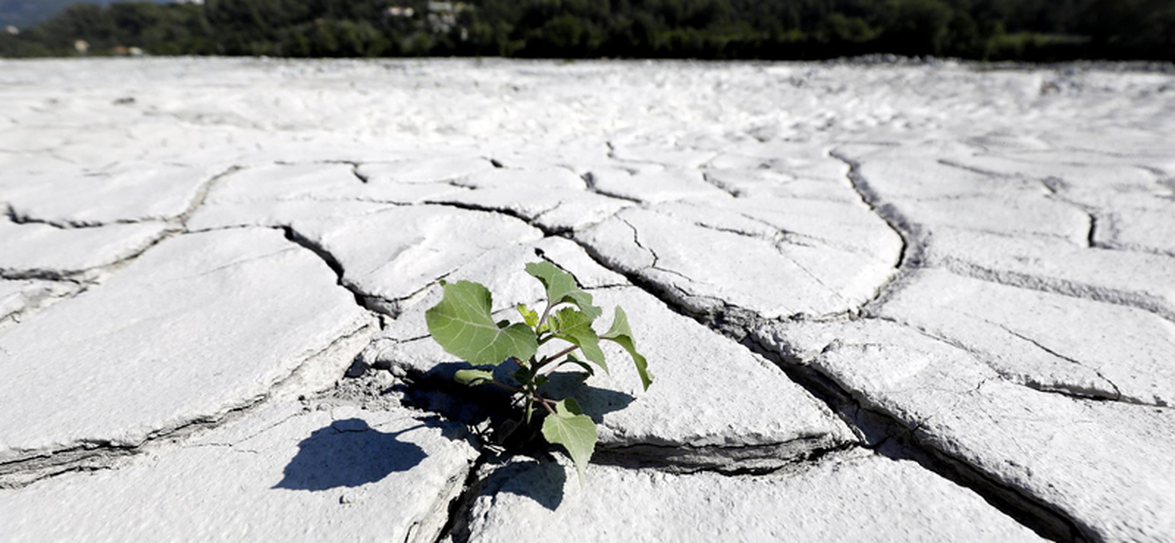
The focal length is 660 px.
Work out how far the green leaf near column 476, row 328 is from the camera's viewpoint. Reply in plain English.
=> Roughly 33.2 centimeters from the viewpoint.
